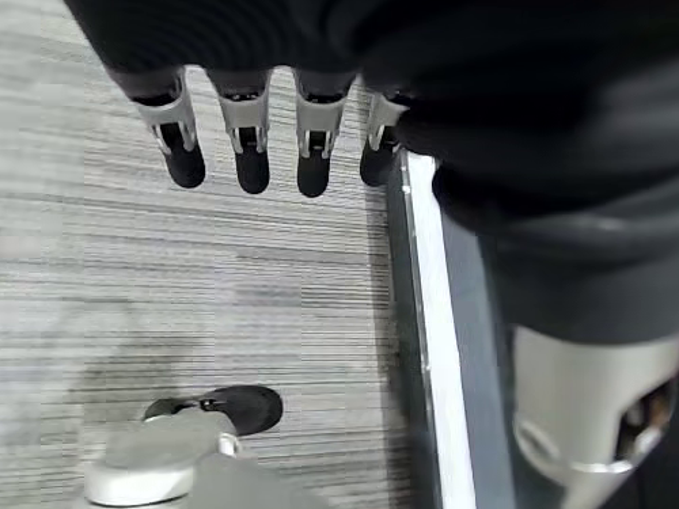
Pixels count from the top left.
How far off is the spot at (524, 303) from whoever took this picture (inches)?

About 2.9in from the camera.

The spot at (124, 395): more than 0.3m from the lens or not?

yes

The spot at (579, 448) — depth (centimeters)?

Roughly 8.7cm from the viewpoint.

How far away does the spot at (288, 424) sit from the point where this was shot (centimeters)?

Depth: 59.6cm.

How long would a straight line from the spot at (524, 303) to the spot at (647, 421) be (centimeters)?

3.6cm

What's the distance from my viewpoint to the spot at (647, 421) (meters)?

The camera is 0.082m from the spot at (647, 421).

